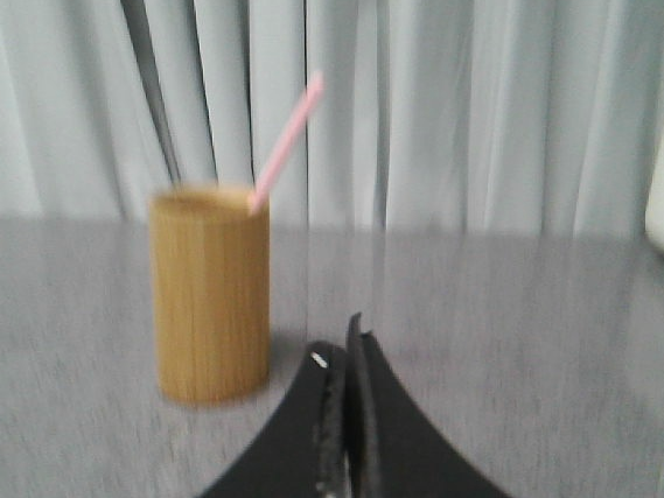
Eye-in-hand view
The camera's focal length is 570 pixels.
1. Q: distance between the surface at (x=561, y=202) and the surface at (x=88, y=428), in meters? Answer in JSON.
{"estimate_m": 0.636}
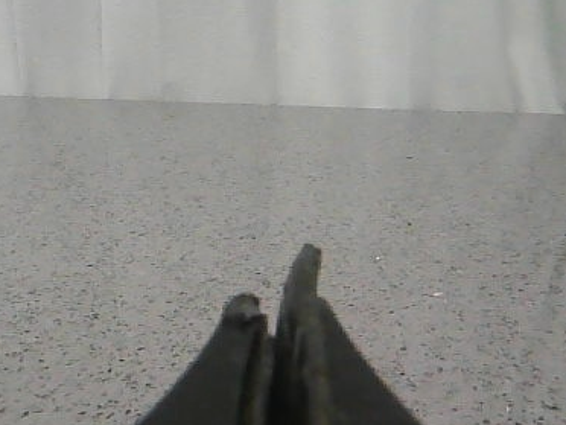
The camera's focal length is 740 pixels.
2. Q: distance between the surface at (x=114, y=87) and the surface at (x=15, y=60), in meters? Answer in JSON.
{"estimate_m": 0.106}
